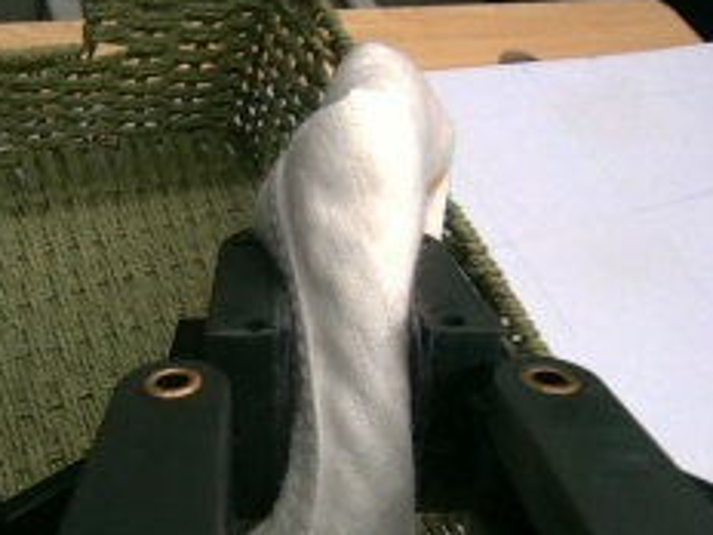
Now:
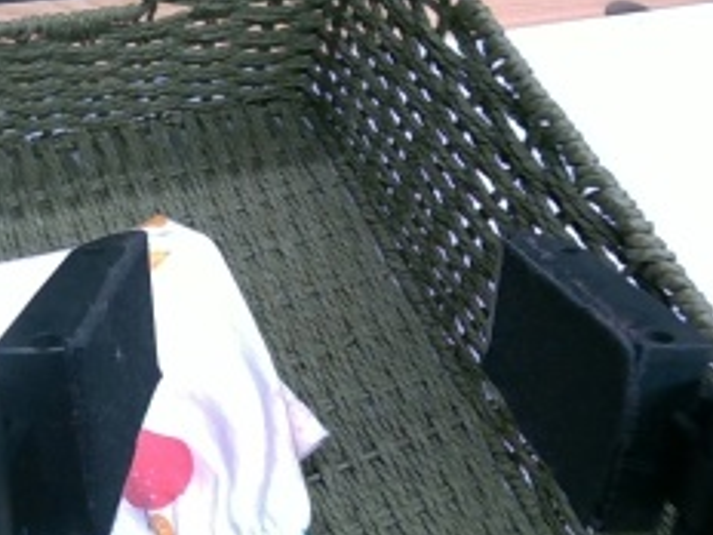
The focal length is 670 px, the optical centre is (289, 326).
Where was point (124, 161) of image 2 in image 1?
[64, 177]
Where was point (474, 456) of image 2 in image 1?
hidden
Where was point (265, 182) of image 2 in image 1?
[191, 201]
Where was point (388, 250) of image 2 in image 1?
hidden
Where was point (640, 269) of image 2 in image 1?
[478, 281]
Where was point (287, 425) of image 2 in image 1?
hidden
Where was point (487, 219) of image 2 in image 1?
hidden
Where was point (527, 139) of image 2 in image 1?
hidden
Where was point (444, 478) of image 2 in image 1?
hidden
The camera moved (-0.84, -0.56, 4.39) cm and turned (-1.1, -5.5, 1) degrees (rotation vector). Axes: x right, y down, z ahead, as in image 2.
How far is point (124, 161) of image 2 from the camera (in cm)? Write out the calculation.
Match in image 1: (64, 177)
Lens distortion: small
Without the rotation = (64, 177) rotated by (1.1, 5.5, -1) degrees = (130, 171)
Shift in y = 171 − 161 = 10 px
Pixels from centre = 171 − 326 = -155 px
Depth = (focal length × move down − pixels from centre × move ahead) ÷ shift = (670 × (-0.56) − (-155) × 4.39) ÷ 10 = (-375.2 − (-680.45)) ÷ 10 = 305.25 ÷ 10 = 30.5 cm
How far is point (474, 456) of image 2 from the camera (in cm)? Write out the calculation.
Match in image 1: hidden, so can't triangulate
Estimated depth ≈ 26.0 cm
